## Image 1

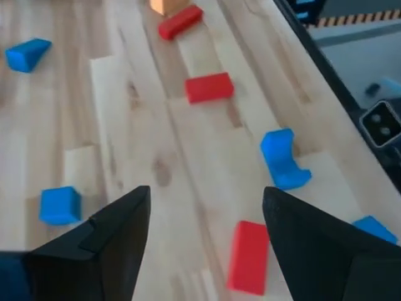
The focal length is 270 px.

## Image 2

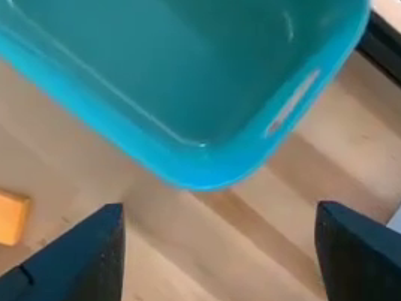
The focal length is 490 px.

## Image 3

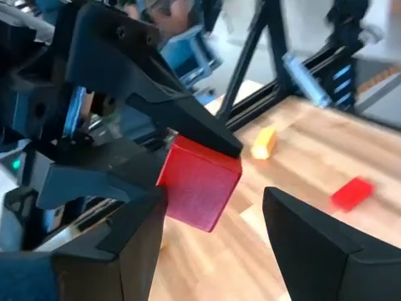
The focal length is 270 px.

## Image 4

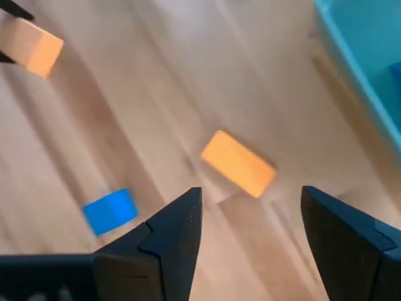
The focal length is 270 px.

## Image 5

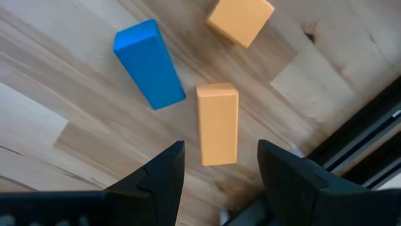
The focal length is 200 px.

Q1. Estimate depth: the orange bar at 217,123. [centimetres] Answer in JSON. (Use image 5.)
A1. {"result_cm": 14.9}

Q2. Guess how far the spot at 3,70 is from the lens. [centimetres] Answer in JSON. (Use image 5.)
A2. {"result_cm": 15.5}

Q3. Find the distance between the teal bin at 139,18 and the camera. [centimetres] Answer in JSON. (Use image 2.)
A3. {"result_cm": 31.2}

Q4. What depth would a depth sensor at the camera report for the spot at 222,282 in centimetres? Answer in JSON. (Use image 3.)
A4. {"result_cm": 38.6}

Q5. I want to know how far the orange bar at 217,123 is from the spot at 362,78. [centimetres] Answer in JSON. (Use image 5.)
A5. {"result_cm": 13.9}

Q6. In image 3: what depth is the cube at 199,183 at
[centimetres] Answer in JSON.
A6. {"result_cm": 11.5}

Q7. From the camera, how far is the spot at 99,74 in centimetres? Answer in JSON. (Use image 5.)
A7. {"result_cm": 16.3}

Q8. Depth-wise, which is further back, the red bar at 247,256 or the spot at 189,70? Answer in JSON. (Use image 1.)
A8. {"result": "spot at 189,70"}

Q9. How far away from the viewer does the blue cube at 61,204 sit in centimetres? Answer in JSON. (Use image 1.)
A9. {"result_cm": 25.6}

